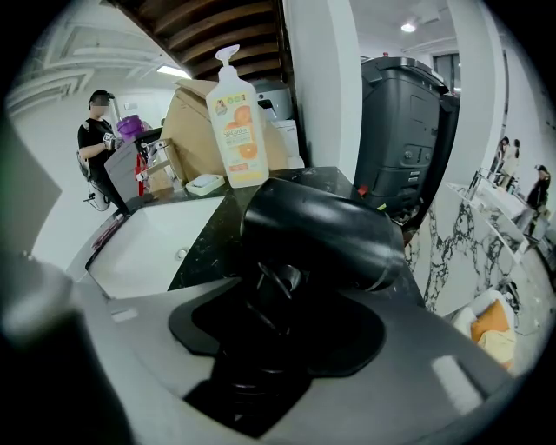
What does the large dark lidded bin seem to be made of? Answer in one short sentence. The bin seems to be made of plastic.
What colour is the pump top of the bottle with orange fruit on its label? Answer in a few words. White
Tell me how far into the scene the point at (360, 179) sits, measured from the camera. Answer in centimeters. 73.7 centimeters.
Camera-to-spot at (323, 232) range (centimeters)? 7.7 centimeters.
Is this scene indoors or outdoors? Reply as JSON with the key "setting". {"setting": "indoors"}
